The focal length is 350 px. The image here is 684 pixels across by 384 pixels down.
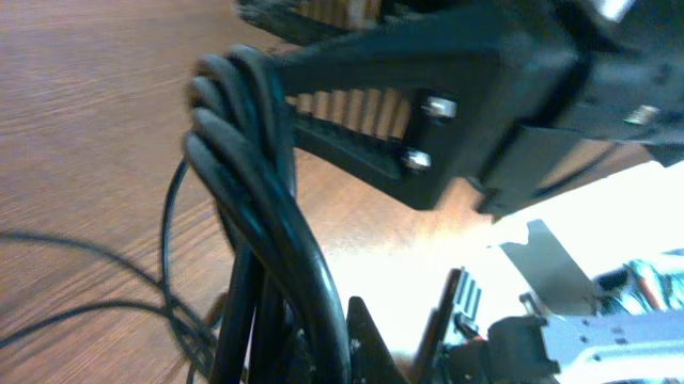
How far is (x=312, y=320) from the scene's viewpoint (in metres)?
0.066

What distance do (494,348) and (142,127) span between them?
18.61 inches

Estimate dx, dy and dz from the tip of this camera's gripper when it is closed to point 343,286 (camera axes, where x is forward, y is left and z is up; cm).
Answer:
(35.7, -0.2, -8.9)

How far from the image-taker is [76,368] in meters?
0.255

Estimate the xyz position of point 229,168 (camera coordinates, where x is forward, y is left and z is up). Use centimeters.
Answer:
(7.3, 2.4, 0.5)

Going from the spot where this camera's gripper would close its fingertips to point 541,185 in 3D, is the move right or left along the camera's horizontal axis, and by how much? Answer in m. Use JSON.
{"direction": "right", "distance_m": 0.064}

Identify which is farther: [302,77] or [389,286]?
[389,286]

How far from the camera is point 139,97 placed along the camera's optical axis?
1.270 ft

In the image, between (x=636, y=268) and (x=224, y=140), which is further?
(x=636, y=268)

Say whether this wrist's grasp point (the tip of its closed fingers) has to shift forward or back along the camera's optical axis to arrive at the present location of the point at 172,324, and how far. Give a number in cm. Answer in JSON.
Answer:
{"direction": "forward", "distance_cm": 21.2}

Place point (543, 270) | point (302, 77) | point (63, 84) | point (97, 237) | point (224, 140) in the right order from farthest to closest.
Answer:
1. point (543, 270)
2. point (63, 84)
3. point (97, 237)
4. point (302, 77)
5. point (224, 140)

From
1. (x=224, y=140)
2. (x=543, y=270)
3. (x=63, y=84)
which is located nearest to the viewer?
(x=224, y=140)

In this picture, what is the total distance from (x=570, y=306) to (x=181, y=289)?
288.5cm

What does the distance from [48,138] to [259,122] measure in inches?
13.20

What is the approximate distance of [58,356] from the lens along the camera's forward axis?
0.251 metres

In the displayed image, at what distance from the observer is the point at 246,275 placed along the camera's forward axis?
77 millimetres

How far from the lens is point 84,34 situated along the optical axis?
37.9 centimetres

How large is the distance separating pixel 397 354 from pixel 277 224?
17.82 inches

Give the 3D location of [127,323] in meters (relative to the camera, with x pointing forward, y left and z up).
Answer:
(0.286, 0.179, -0.109)

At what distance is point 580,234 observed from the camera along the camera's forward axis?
2377 mm

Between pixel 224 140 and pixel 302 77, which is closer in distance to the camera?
pixel 224 140

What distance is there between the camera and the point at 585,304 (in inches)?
94.87

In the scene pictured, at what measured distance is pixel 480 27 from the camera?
0.081 meters

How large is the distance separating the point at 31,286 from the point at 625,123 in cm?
37.3

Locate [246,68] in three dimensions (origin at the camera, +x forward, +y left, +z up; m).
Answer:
(0.091, 0.025, 0.033)

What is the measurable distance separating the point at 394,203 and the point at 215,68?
21.17 inches

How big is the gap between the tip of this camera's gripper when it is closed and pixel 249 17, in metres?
0.117
